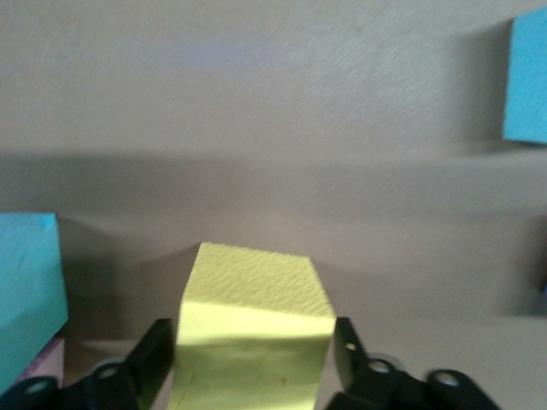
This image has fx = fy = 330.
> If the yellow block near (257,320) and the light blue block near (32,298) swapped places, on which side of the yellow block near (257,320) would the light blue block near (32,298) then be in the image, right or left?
Right
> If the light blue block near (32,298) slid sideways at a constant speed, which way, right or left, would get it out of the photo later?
Right
